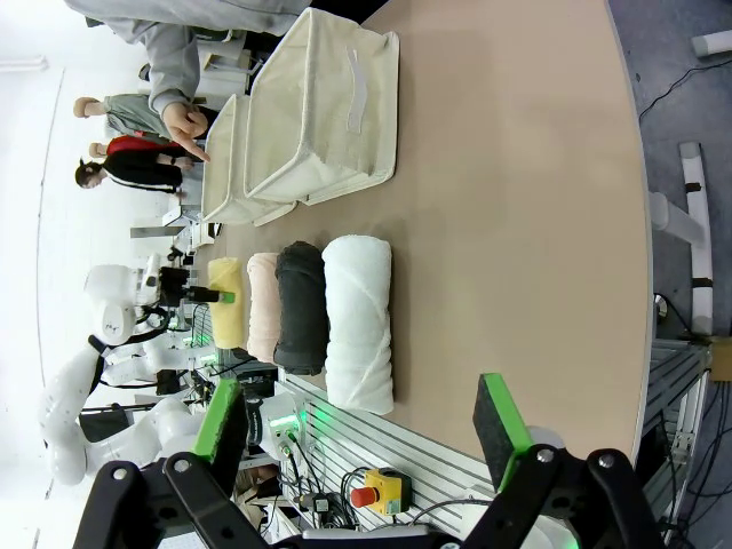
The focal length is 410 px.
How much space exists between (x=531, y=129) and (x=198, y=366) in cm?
217.6

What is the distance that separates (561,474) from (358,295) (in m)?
0.388

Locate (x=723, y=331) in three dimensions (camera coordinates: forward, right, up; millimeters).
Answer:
(781, 919, -126)

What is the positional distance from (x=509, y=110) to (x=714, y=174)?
0.905m

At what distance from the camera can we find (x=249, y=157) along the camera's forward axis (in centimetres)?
67.1

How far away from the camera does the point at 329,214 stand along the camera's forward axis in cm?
66.4

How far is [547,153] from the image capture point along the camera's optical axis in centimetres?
32.7

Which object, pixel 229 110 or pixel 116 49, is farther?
pixel 116 49

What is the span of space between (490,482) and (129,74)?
229.80 inches

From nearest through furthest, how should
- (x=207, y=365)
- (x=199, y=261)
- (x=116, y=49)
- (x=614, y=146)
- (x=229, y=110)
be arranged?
(x=614, y=146) → (x=229, y=110) → (x=207, y=365) → (x=199, y=261) → (x=116, y=49)

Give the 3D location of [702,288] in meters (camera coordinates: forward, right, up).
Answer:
(0.813, 0.857, -0.016)

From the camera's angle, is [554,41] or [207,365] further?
[207,365]

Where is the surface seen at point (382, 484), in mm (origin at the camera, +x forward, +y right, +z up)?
(694, 27, -368)

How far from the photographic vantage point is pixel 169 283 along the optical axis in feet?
2.774

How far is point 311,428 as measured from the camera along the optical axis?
105.8cm

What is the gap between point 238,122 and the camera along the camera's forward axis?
0.710m

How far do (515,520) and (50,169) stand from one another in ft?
17.757

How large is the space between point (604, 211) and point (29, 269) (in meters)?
5.175

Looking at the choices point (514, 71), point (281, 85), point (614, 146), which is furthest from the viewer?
point (281, 85)

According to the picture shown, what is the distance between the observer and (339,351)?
0.483 m

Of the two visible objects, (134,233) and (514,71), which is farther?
(134,233)

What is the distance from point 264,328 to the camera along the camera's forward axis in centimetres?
78.5

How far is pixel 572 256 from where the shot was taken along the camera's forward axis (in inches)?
12.21
